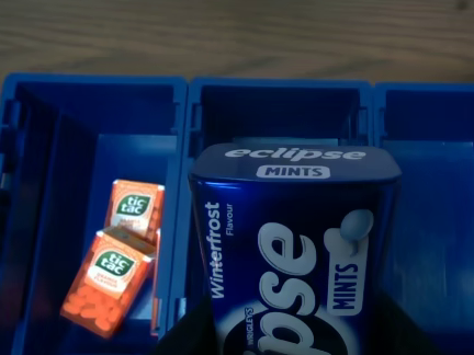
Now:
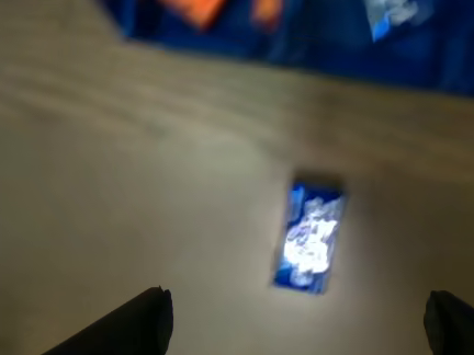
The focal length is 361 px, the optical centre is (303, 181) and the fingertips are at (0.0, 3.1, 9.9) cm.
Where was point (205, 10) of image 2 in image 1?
[107, 323]
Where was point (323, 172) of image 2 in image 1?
out of view
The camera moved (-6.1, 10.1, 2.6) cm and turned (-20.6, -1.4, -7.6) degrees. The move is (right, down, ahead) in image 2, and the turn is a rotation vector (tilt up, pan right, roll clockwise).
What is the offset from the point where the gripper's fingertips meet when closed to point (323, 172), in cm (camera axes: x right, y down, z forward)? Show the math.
Same point in image 1: out of view, so can't triangulate
Depth ≈ 25.8 cm
Right of the camera = (x − centre x) × depth / focal length = (323 − 303) × 25.8 / 361 = 1.4 cm
Down from the camera = (y − centre y) × depth / focal length = (172 − 181) × 25.8 / 361 = -0.6 cm
Offset = (right, down, depth) − fingertips = (1.4, -0.6, 25.8) − (0.0, 3.1, 9.9) = (1.4, -3.7, 15.9) cm
Between the fingers? no
